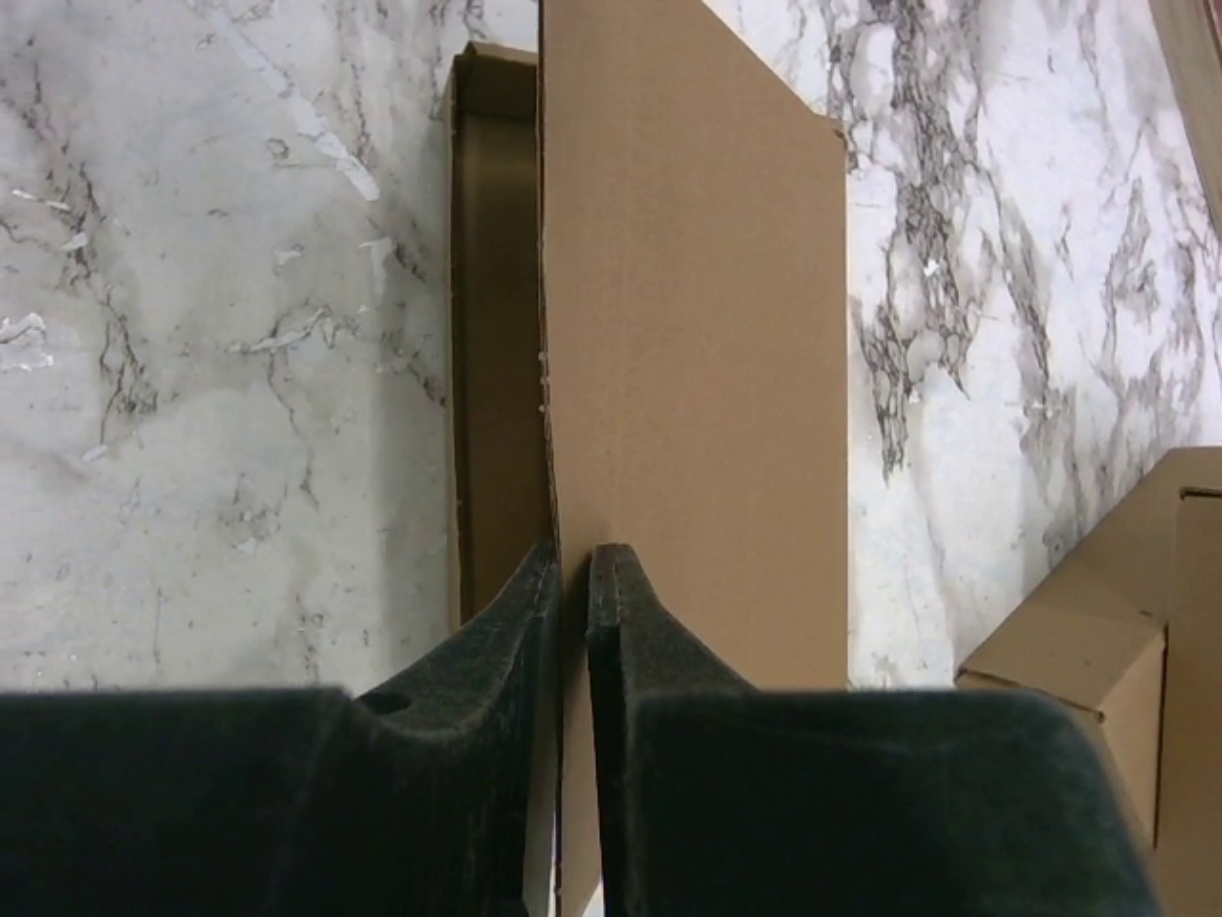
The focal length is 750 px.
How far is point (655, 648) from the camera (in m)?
0.091
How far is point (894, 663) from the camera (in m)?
0.307
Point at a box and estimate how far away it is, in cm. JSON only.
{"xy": [684, 310], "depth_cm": 17.3}
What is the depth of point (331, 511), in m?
0.220
